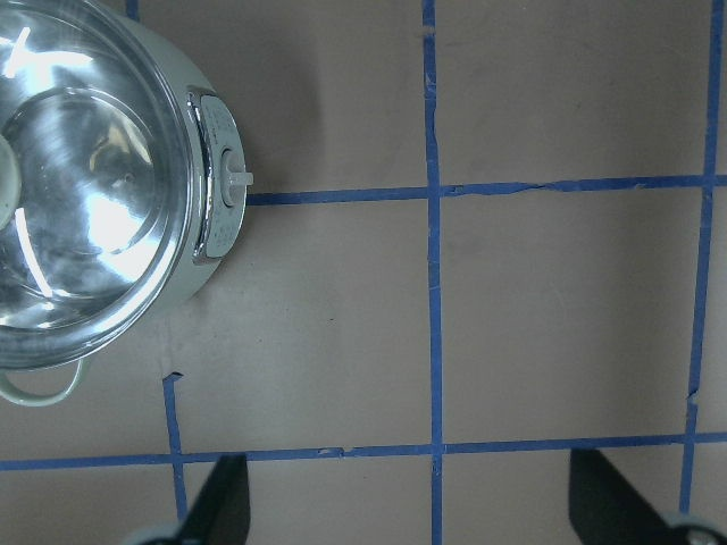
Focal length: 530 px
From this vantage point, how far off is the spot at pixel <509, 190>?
approximately 45.2 cm
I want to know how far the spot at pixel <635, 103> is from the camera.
approximately 44.1 cm
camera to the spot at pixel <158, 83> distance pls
approximately 31.2 cm
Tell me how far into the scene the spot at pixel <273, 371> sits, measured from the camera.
approximately 47.9 cm
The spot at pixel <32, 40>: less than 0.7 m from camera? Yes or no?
yes
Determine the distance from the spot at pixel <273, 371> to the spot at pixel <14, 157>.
approximately 26.9 cm
